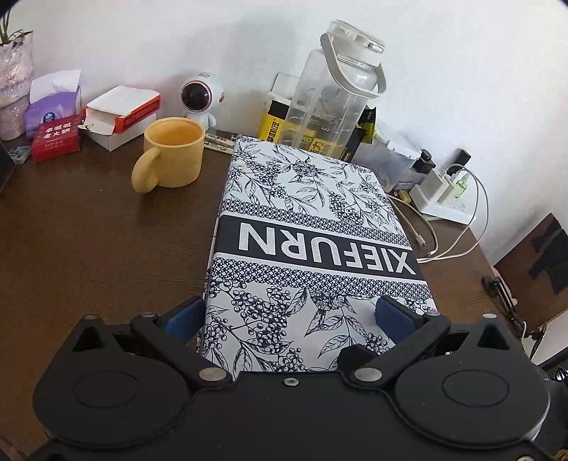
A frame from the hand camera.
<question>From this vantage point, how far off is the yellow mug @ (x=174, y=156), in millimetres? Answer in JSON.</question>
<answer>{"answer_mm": 317}</answer>
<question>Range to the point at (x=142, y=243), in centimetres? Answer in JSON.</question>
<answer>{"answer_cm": 28.1}</answer>
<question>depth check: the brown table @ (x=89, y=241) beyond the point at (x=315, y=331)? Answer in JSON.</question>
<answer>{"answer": true}</answer>
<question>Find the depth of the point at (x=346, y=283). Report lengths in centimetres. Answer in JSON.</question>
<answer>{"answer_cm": 15.4}</answer>
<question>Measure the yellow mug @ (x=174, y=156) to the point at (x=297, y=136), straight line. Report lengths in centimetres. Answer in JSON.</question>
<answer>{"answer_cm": 18.0}</answer>
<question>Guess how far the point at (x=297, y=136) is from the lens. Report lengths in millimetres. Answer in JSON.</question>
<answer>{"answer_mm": 378}</answer>
